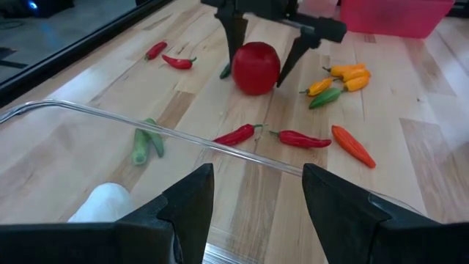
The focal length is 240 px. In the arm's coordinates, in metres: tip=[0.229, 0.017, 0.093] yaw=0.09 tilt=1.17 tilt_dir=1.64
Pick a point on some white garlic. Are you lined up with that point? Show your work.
White garlic: at (104, 203)
Where the gripper would land if lowered straight down: (244, 258)
Offset right in the image ≈ -0.093 m
Offset up in the image ≈ 0.012 m
Image right, in the arm's axes = (cos(yaw), sin(yaw)) = (cos(0.09), sin(0.09)) = (0.996, 0.090)
Image up, in the arm's axes = (-sin(yaw), cos(yaw)) = (-0.090, 0.996)
Move = offset right × image right + offset up × image up = -0.093 × (0.996, 0.090) + 0.012 × (-0.090, 0.996) = (-0.094, 0.004) m
New position = tip + move = (0.229, 0.017) + (-0.094, 0.004) = (0.135, 0.021) m
Distance to move = √((-0.094)² + 0.004²) = 0.094 m
Lined up (within 0.02 m)? 0.094 ≥ 0.02, so no
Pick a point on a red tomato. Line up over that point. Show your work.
Red tomato: at (256, 67)
Where the gripper would land if lowered straight down: (244, 258)
Offset right in the image ≈ 0.014 m
Offset up in the image ≈ 0.204 m
Image right, in the arm's axes = (cos(yaw), sin(yaw)) = (cos(0.09), sin(0.09)) = (0.996, 0.090)
Image up, in the arm's axes = (-sin(yaw), cos(yaw)) = (-0.090, 0.996)
Move = offset right × image right + offset up × image up = 0.014 × (0.996, 0.090) + 0.204 × (-0.090, 0.996) = (-0.004, 0.204) m
New position = tip + move = (0.229, 0.017) + (-0.004, 0.204) = (0.225, 0.221) m
Distance to move = √((-0.004)² + 0.204²) = 0.204 m
Lined up already (within 0.02 m)? 0.204 ≥ 0.02, so no
